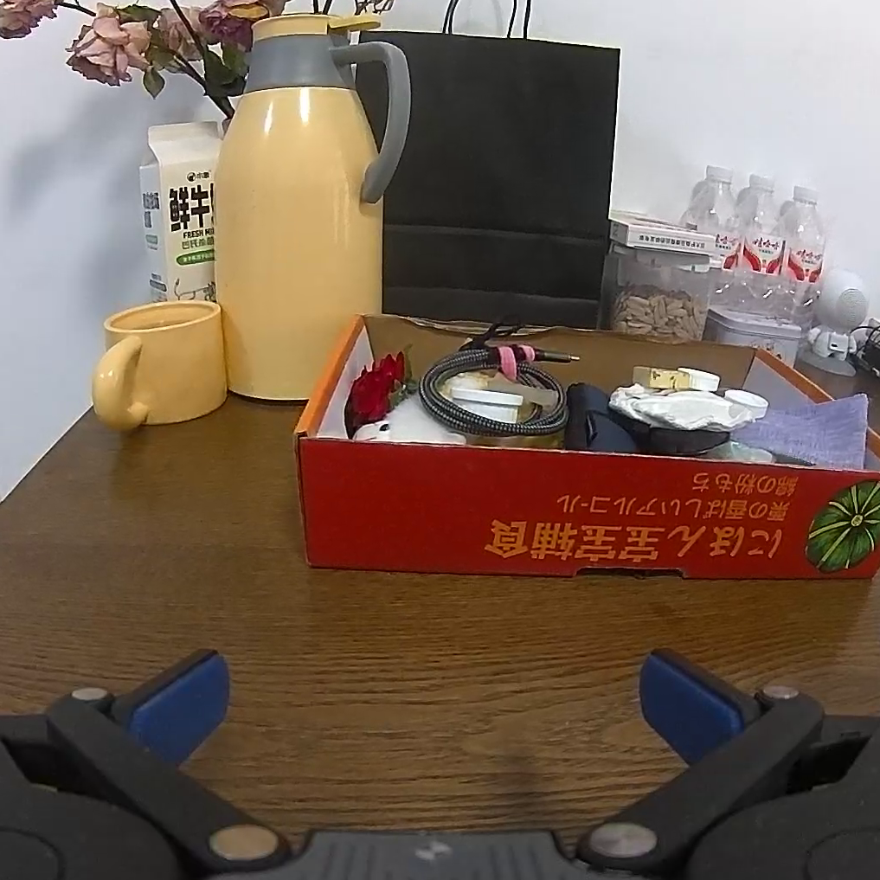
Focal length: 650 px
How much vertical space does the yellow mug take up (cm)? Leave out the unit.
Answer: 7.7
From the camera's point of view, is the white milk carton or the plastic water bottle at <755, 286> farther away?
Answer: plastic water bottle
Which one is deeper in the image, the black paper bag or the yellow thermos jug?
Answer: black paper bag
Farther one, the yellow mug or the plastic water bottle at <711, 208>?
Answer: plastic water bottle
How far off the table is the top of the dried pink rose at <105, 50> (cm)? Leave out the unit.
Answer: 33.7
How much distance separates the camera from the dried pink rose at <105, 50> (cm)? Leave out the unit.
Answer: 37.7
